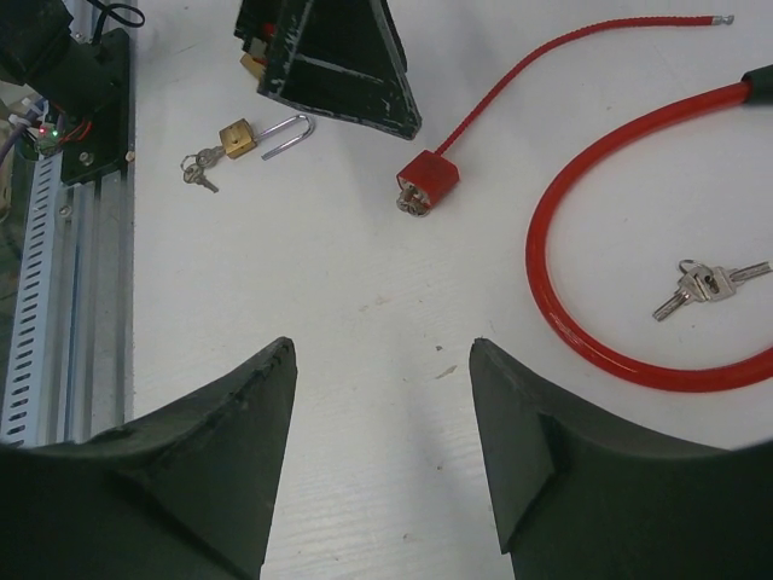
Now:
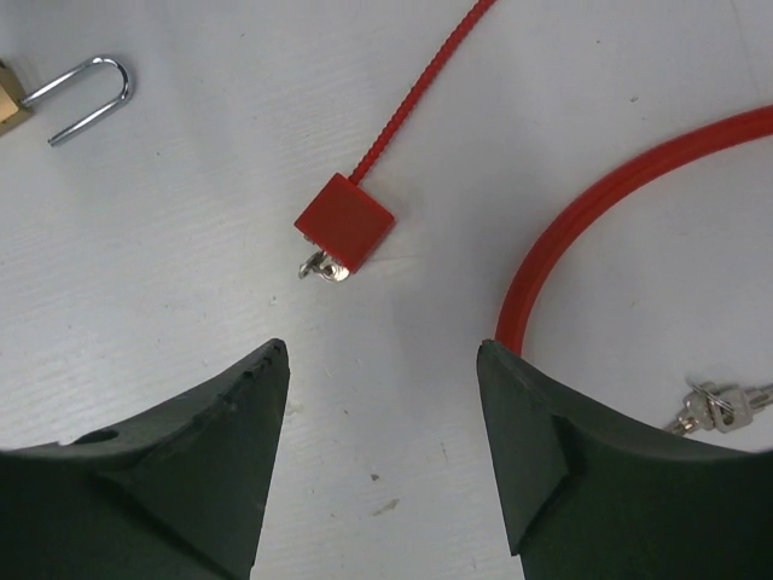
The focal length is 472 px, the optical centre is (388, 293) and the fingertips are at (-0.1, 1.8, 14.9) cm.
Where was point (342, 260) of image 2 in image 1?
[426, 192]
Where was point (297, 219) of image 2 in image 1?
[399, 172]
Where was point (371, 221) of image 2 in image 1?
[445, 168]
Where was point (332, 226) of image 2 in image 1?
[420, 175]
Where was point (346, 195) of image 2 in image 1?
[430, 159]
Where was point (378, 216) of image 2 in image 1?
[450, 169]
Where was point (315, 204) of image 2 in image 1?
[411, 165]
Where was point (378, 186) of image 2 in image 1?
[453, 158]
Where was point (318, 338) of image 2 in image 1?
[404, 252]
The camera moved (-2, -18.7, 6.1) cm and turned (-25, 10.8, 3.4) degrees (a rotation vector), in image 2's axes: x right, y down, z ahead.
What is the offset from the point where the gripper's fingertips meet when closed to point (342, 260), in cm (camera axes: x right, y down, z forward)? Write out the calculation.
In image 1: (426, 192)
Lens distortion: small
Without the rotation = (426, 192) rotated by (25, -10.8, -3.4) degrees = (319, -65)
Parallax in y = -65 - 260 = -325 px
Pixels from centre = -65 - 293 = -358 px
Depth = (focal length * move down - pixels from centre * move ahead) / parallax = (472 * (-18.7) - (-358) * 6.1) / (-325) = (-8826.4 - (-2183.8)) / (-325) = -6642.6 / (-325) = 20.4 cm
Right of the camera = (x - centre x) * depth / focal length = (342 - 388) * 20.4 / 472 = -2.0 cm
Down from the camera = (y - centre y) * depth / focal length = (260 - 293) * 20.4 / 472 = -1.4 cm
From the fingertips = (right, down, depth) - fingertips = (-2.0, -1.4, 20.4) - (-0.1, 1.8, 14.9) = (-1.9, -3.2, 5.5) cm
Between the fingers? no
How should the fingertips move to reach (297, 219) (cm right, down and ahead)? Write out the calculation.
In image 1: (399, 172)
Lens distortion: small
Without the rotation = (399, 172) rotated by (25, -10.8, -3.4) degrees = (282, -97)
Parallax in y = -97 - 219 = -316 px
Pixels from centre = -97 - 293 = -390 px
Depth = (focal length * move down - pixels from centre * move ahead) / parallax = (472 * (-18.7) - (-390) * 6.1) / (-316) = (-8826.4 - (-2379)) / (-316) = -6447.4 / (-316) = 20.4 cm
Right of the camera = (x - centre x) * depth / focal length = (297 - 388) * 20.4 / 472 = -3.9 cm
Down from the camera = (y - centre y) * depth / focal length = (219 - 293) * 20.4 / 472 = -3.2 cm
From the fingertips = (right, down, depth) - fingertips = (-3.9, -3.2, 20.4) - (-0.1, 1.8, 14.9) = (-3.8, -5.0, 5.5) cm
Between the fingers? no
